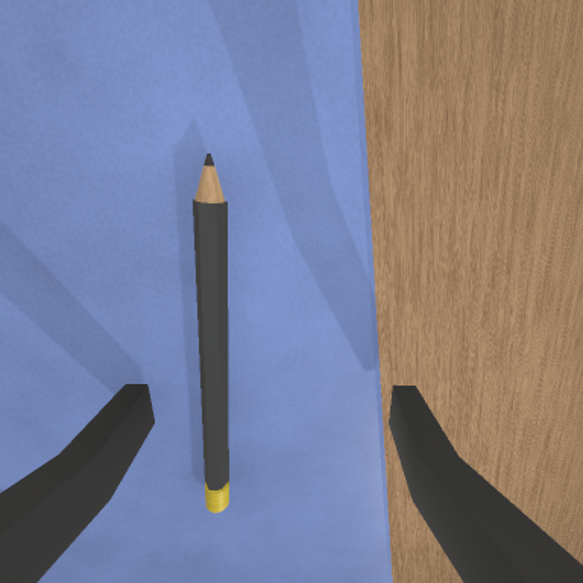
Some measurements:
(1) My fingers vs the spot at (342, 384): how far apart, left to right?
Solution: 21 millimetres to the right, approximately.
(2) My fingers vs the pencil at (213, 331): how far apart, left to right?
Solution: 13 millimetres to the left, approximately.
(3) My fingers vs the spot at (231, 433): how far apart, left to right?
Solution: 14 millimetres to the left, approximately.
